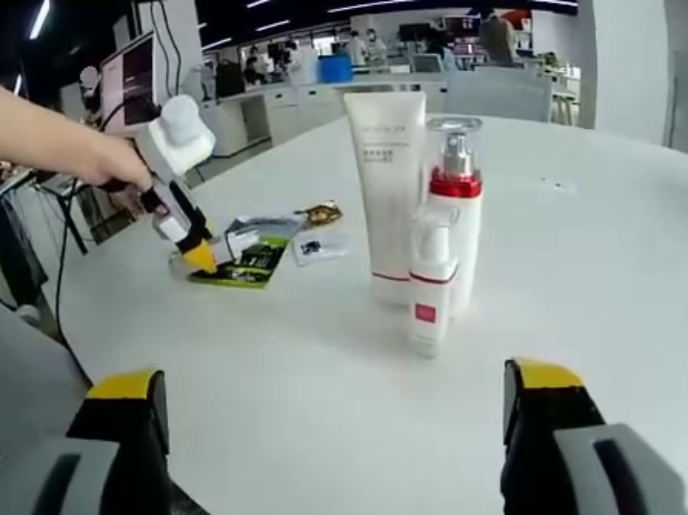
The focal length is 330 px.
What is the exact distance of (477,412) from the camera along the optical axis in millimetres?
194

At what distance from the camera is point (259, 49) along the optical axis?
438.1 cm

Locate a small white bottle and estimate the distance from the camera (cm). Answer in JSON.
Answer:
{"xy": [433, 294], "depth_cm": 20.5}

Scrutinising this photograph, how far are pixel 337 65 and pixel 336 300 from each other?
280.5 centimetres

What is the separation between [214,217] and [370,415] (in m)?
0.420

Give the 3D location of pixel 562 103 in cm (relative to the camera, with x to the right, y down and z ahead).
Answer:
(193.8, -128.5, 212.1)

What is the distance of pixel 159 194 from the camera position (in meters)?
0.284

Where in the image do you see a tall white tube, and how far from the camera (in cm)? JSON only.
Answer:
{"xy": [387, 186], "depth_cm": 23.7}

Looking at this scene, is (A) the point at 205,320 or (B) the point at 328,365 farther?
(A) the point at 205,320

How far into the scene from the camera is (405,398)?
21.5cm

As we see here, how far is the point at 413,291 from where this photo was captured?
21.3 cm

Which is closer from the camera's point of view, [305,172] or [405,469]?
[405,469]

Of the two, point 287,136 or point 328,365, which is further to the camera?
point 287,136

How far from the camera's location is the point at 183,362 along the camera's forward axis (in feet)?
0.854

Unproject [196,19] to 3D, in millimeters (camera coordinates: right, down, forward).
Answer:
(-2066, -3278, 3251)

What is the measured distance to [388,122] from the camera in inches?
8.39

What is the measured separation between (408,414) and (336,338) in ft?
0.310

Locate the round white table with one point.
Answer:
(645, 274)

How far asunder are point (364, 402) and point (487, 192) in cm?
38.5

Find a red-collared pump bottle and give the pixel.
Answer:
(465, 215)

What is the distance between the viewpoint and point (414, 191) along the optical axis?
23.3 centimetres
